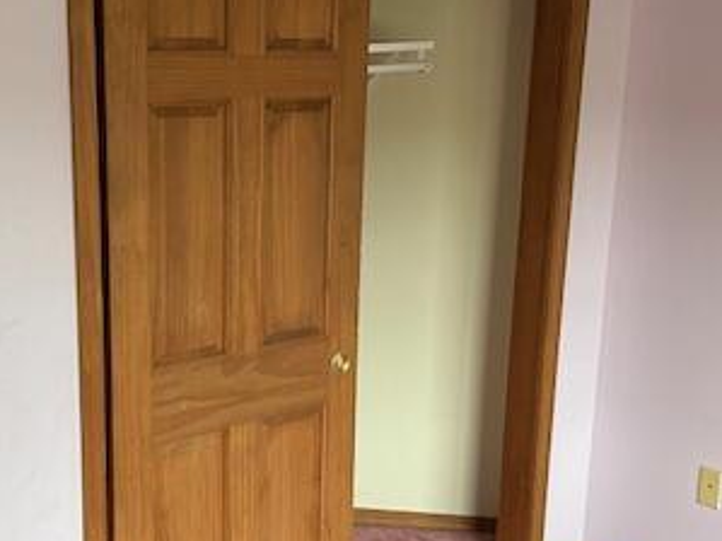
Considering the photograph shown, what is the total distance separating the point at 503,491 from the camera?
3384mm

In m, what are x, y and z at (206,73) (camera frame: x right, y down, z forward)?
(-0.32, -0.41, 2.25)

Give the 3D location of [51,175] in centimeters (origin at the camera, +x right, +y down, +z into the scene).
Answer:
(-58, -18, 203)

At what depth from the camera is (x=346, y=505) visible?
2.78 m

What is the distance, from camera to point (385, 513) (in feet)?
12.3

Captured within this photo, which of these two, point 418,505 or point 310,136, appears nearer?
point 310,136

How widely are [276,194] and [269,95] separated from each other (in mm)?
221

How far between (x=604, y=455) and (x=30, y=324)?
1981 millimetres

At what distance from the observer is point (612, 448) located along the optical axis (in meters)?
3.40

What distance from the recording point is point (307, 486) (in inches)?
106

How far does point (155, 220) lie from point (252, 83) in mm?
365

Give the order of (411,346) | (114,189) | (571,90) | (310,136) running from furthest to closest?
1. (411,346)
2. (571,90)
3. (310,136)
4. (114,189)

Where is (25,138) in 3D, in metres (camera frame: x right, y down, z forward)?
(-0.62, -0.24, 1.98)

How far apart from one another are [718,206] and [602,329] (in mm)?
506

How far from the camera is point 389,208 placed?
357cm

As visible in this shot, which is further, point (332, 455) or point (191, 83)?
point (332, 455)

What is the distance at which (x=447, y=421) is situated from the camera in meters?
3.69

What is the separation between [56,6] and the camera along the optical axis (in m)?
1.98

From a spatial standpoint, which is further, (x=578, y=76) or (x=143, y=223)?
(x=578, y=76)

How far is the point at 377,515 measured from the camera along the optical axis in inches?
147

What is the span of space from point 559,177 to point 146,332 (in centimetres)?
135

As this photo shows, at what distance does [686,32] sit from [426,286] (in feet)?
3.55

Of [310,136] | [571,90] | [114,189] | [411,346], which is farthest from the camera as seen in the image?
[411,346]
